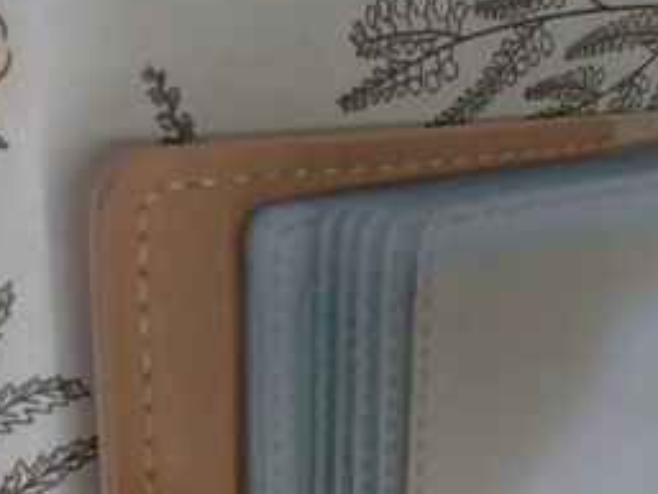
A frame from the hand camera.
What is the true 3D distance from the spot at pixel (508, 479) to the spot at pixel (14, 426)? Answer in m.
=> Around 0.05 m.
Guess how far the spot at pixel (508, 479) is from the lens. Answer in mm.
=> Around 95 mm.
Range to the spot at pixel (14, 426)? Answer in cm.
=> Around 8 cm.
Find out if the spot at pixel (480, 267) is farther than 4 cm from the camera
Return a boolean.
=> True
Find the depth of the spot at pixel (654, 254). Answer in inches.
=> Around 4 in.
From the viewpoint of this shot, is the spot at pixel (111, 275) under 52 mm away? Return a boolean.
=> False
